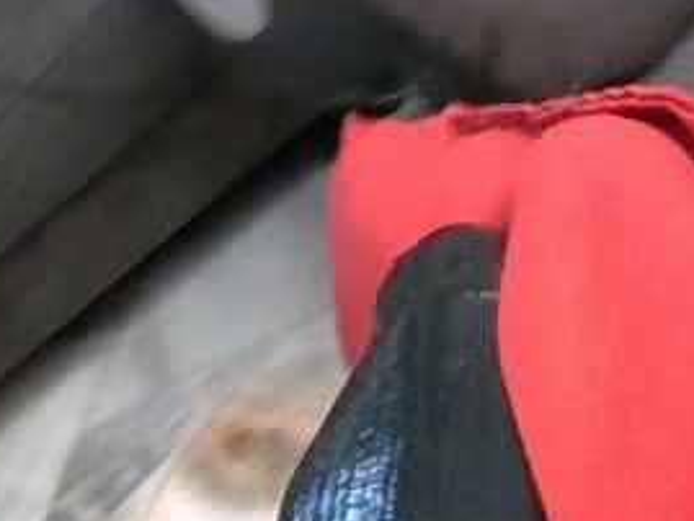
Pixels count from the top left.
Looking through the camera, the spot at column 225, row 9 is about 87 centimetres away.
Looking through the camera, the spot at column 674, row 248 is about 7 centimetres away.
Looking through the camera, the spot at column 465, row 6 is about 52 centimetres away.
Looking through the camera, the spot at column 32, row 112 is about 101 centimetres away.
